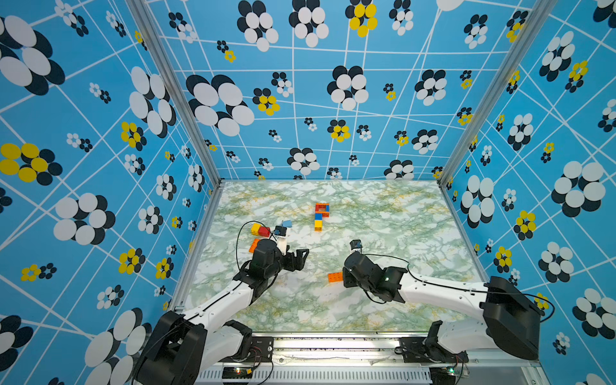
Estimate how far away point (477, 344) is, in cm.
53.5
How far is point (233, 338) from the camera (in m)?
0.609
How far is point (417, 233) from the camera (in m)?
1.027
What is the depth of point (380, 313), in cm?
82.2
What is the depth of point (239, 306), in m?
0.571
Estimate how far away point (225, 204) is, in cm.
112.8
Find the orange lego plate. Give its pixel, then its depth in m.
(322, 208), 1.104 m
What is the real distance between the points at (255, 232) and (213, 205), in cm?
30.6
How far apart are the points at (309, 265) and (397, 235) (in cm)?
40.4
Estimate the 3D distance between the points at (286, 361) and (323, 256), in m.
0.376
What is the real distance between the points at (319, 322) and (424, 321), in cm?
35.7
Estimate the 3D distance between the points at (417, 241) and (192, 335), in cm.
87.8
